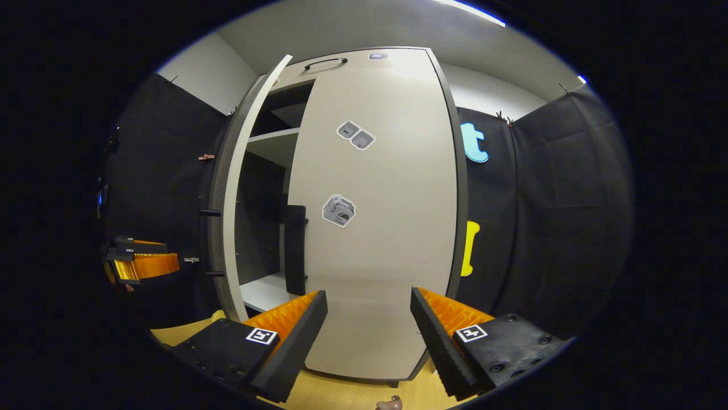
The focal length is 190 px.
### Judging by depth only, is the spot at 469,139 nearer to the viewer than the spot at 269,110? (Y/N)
N

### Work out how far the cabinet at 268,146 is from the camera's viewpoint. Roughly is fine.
approximately 16 in

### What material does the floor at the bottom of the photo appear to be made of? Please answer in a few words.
Light wood or wood-effect laminate

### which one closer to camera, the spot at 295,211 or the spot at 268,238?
the spot at 295,211

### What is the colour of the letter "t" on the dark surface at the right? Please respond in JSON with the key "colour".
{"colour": "light blue"}

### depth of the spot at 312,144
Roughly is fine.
approximately 10 in

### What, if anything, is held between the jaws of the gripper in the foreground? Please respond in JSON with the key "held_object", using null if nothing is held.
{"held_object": null}

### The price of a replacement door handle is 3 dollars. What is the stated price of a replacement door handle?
The stated price of a replacement door handle is 3 dollars.

